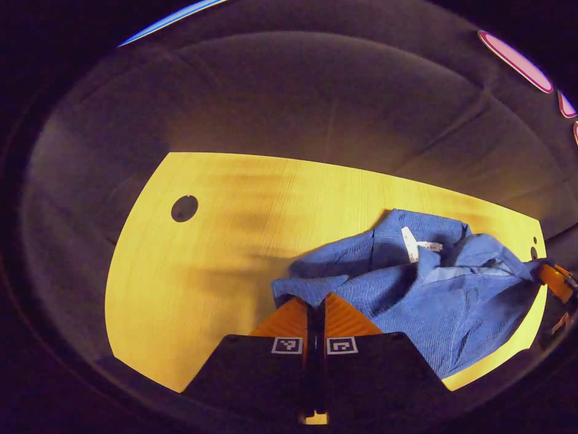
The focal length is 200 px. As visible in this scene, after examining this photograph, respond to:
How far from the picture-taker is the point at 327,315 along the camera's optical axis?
0.308ft

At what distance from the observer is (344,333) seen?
2.98 inches

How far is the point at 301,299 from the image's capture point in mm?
120

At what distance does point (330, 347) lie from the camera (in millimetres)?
62

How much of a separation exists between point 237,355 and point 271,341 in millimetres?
17

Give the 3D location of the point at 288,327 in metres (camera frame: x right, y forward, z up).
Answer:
(-0.002, 0.086, -0.064)

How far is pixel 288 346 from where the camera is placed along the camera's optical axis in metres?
0.065

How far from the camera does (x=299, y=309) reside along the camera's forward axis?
0.348 ft

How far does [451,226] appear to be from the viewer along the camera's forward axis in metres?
0.226

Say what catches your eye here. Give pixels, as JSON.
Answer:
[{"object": "blue knitted garment", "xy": [443, 296]}, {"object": "yellow wooden table", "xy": [216, 253]}]

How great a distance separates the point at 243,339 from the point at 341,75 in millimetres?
220

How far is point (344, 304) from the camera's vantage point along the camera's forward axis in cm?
10.6

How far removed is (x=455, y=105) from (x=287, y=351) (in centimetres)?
25.4

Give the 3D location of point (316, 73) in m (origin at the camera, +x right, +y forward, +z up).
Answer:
(0.018, 0.128, 0.144)

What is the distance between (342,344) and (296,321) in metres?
0.035
